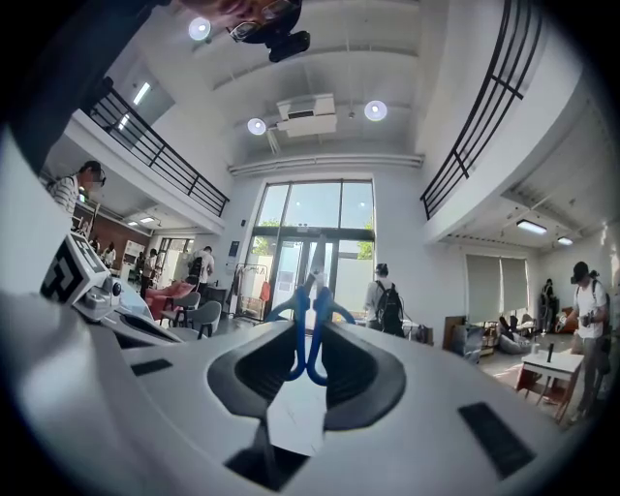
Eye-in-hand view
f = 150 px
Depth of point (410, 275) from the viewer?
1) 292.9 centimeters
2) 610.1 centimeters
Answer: 1) 292.9 centimeters
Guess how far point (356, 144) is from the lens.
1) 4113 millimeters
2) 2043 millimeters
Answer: 1) 4113 millimeters
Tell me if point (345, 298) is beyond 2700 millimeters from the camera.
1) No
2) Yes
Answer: 2) Yes
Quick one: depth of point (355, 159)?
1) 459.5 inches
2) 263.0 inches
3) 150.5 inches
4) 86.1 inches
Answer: 3) 150.5 inches
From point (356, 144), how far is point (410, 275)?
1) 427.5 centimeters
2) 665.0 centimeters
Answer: 1) 427.5 centimeters
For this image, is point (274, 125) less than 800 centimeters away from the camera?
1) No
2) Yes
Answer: 2) Yes
